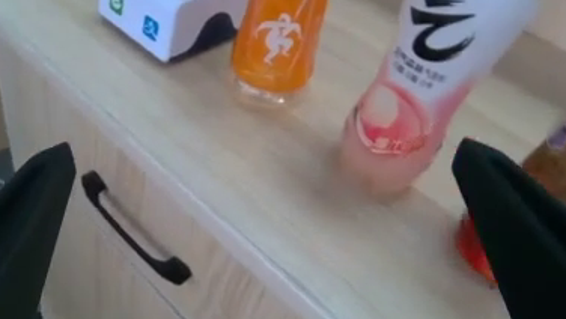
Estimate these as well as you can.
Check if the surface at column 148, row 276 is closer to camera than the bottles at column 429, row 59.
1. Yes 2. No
2.
